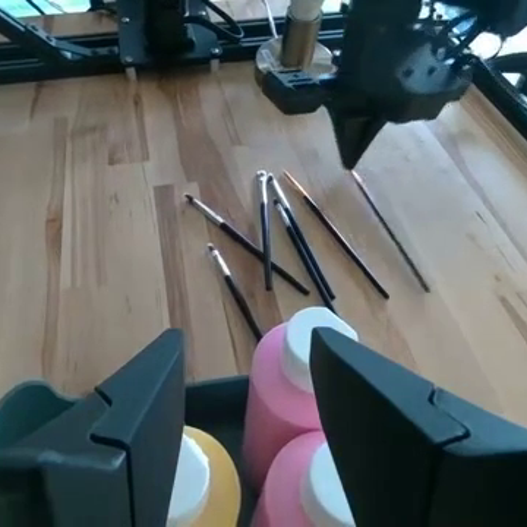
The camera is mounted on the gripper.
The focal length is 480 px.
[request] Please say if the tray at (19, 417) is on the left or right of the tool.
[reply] left
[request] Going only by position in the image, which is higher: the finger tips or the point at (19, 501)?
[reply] The finger tips
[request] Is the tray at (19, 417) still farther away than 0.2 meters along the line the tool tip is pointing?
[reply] No
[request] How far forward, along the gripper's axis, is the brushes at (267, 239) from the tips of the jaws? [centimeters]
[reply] 30.2
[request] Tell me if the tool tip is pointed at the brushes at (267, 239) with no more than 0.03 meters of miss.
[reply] No
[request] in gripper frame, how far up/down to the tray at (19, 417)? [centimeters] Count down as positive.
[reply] 11.5
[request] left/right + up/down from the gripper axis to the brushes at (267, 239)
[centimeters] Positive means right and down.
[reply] [3.7, 7.1]
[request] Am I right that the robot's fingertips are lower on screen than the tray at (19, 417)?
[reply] No
